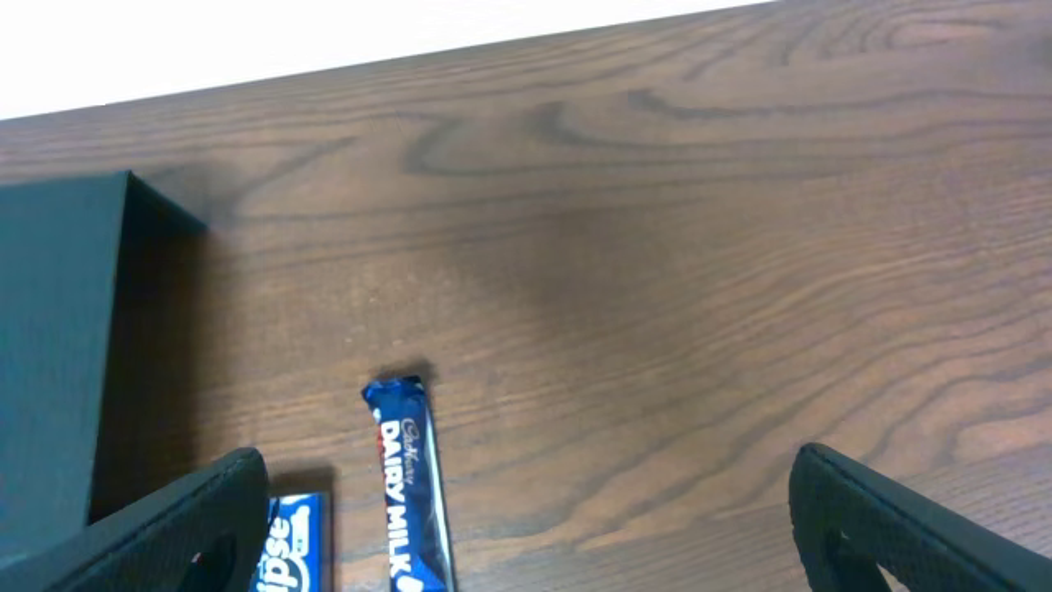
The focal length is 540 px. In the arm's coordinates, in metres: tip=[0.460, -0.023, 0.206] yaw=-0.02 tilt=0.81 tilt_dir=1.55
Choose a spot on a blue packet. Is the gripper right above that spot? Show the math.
Blue packet: pixel (396, 397)
Spot straight below the gripper: (523, 502)
Error right in the picture ≈ -0.069 m
Error up in the picture ≈ 0.054 m
Picture right, in the arm's axes = (cos(yaw), sin(yaw)) = (cos(-0.02), sin(-0.02)) = (1.000, -0.020)
Picture up, in the arm's axes = (-sin(yaw), cos(yaw)) = (0.020, 1.000)
Move = error right × picture right + error up × picture up = -0.069 × (1.000, -0.020) + 0.054 × (0.020, 1.000) = (-0.068, 0.055) m
New position = tip + move = (0.460, -0.023) + (-0.068, 0.055) = (0.392, 0.032) m
Length of the move = √((-0.068)² + 0.055²) = 0.087 m
Lined up (within 0.02 m)? 0.087 ≥ 0.02, so no
